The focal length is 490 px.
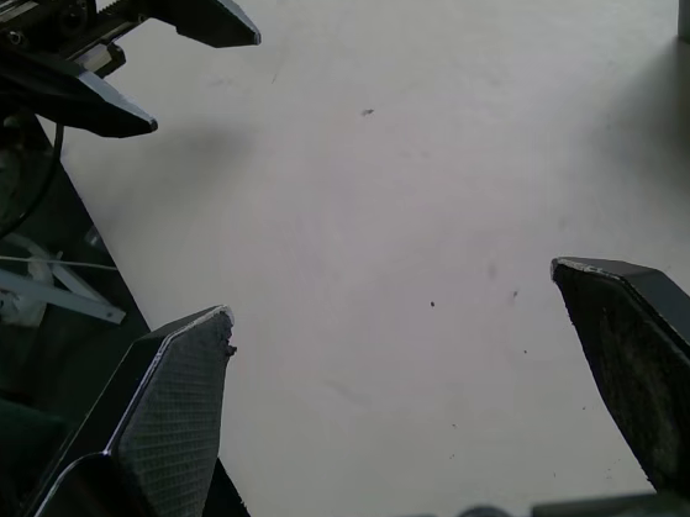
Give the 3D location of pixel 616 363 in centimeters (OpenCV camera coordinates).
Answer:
(4.6, 1.8, 7.9)

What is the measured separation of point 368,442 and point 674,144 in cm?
14.4

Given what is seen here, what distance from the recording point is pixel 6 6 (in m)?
0.19

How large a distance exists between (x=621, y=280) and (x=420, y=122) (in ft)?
0.51

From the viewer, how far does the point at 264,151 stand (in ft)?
0.84

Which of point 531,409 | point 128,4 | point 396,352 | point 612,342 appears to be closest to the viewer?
point 612,342

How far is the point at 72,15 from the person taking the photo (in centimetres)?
21.4

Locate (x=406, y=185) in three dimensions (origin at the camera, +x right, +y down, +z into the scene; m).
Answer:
(0.027, -0.031, 0.207)

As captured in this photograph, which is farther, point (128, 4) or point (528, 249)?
point (128, 4)

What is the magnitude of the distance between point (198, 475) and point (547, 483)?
0.10 m

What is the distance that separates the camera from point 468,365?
0.16m

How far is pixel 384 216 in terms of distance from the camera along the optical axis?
8.09 inches

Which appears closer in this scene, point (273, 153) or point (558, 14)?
point (558, 14)

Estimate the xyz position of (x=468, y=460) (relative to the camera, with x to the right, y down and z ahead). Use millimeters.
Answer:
(37, 61, 143)

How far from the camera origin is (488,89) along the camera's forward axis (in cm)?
20.7

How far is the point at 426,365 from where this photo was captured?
16.6 cm

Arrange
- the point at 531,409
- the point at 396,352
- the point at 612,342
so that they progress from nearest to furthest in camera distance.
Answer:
the point at 612,342
the point at 531,409
the point at 396,352

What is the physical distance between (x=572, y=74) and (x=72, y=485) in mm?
205

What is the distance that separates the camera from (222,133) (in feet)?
0.92

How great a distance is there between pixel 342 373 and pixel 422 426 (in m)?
0.04

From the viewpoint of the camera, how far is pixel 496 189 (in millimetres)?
185

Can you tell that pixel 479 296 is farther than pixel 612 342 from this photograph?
Yes

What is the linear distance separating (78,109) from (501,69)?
0.18 meters
